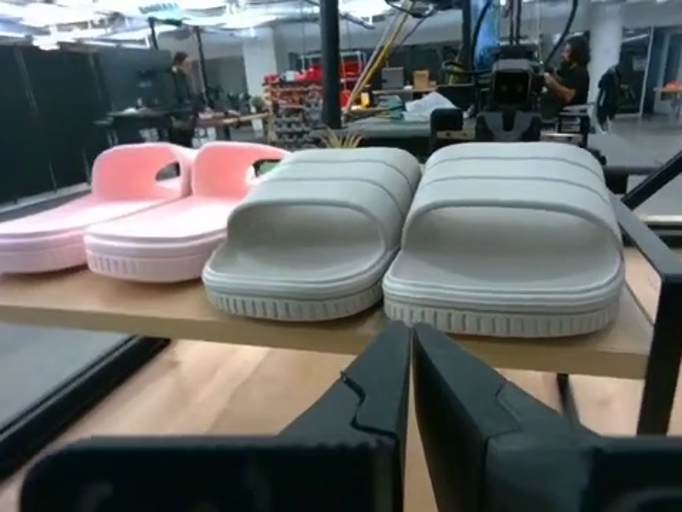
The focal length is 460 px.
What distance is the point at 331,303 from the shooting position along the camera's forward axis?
204mm

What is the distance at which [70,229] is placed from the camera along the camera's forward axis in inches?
12.86

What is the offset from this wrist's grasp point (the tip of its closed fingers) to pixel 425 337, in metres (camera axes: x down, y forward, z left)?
(-0.003, -0.015, -0.001)

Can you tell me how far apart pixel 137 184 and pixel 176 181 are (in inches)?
1.55

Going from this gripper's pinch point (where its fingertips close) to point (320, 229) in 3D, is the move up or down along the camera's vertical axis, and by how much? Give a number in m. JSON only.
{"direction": "up", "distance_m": 0.034}

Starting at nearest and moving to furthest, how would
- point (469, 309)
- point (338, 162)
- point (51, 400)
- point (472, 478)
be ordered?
point (472, 478) < point (469, 309) < point (338, 162) < point (51, 400)

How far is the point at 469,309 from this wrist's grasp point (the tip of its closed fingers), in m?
0.086

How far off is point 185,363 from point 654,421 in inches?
15.15

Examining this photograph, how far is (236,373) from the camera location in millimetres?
418

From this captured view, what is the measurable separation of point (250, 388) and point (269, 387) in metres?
0.016

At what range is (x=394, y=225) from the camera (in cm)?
23.3

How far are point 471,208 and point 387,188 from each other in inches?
2.19

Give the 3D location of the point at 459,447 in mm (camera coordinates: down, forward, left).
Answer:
(28, 67, -18)

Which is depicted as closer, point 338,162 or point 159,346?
point 338,162

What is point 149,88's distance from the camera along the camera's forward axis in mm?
4101

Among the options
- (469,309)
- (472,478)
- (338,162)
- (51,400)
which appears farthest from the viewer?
(51,400)

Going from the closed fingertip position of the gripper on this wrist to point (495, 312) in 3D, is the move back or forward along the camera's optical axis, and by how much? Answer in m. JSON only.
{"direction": "forward", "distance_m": 0.075}

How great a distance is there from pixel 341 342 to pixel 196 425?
0.212 m

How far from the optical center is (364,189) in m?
0.248

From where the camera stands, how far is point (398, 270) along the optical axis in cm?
20.7

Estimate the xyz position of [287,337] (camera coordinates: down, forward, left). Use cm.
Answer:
(3.8, 21.6, 2.5)

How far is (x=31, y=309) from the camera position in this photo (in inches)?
11.29

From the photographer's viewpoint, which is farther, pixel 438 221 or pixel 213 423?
pixel 213 423

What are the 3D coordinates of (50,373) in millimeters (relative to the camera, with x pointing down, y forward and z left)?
(105, 421, 258)

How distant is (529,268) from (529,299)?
23 millimetres

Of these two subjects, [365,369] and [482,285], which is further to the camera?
[482,285]

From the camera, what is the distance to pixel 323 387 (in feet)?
1.270
